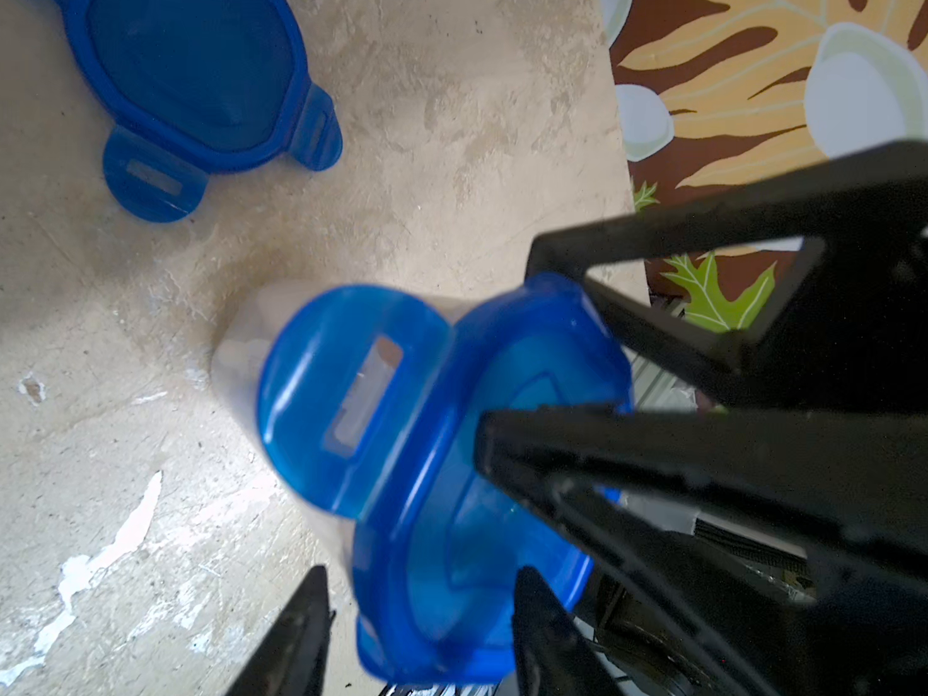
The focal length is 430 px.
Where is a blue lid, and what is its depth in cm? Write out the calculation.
Pixel: (190, 53)
Opposite edges: (103, 103), (295, 22)
Span in pixels = sqrt((295 - 103)^2 + (103 - 22)^2) = 208 px
Actual span: about 8.4 cm
Depth = focal length * actual span / span in pixels = 430 * 8.4 / 208 = 17.4 cm
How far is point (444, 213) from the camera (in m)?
0.259
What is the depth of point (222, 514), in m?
0.199
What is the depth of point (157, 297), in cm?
17.3
